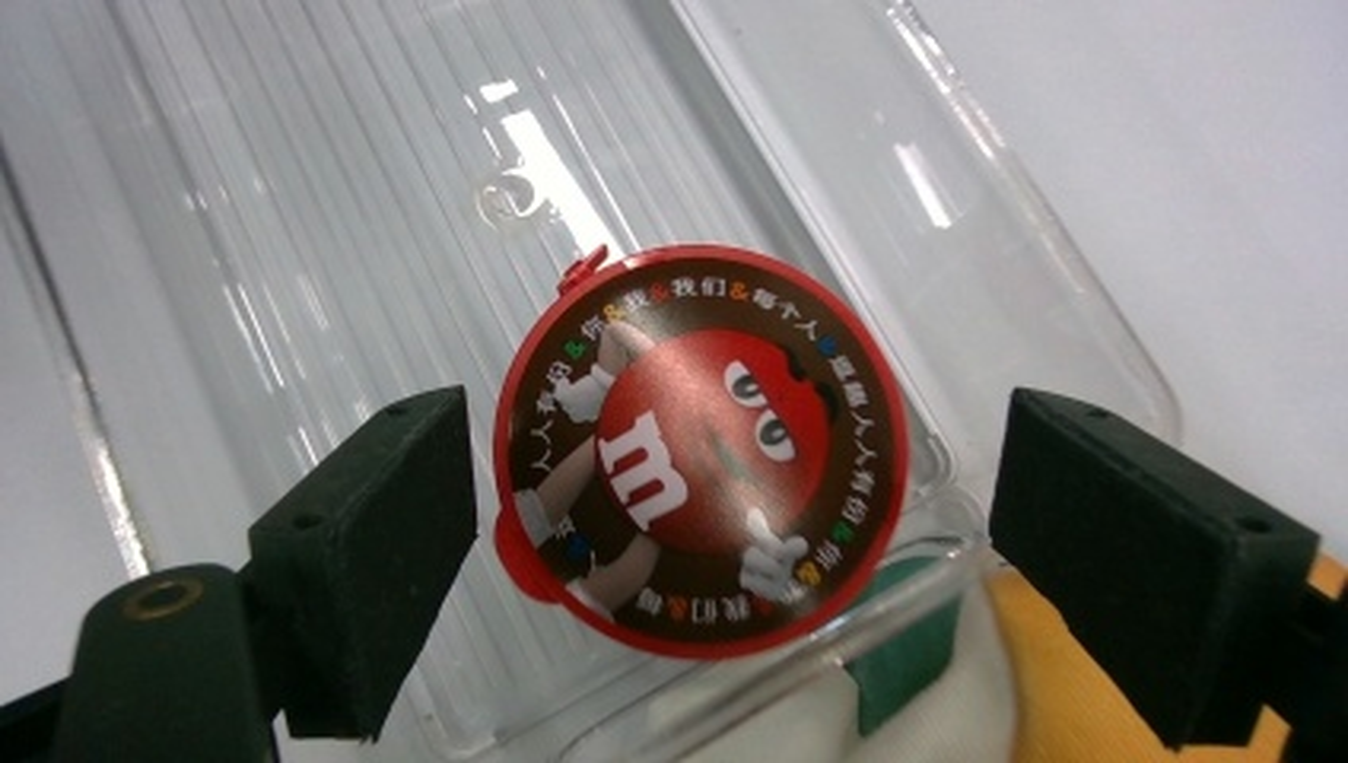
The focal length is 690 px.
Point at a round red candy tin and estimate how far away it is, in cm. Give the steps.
Pixel: (704, 440)
Edge pixels: (497, 451), (907, 451)
Span in pixels = 907 - 497 = 410 px
True span ~ 6.3 cm
Depth = focal length * true span / span in pixels = 690 * 6.3 / 410 = 10.6 cm
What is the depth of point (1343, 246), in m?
0.21
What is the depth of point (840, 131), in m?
0.21
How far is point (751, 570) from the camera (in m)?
0.10
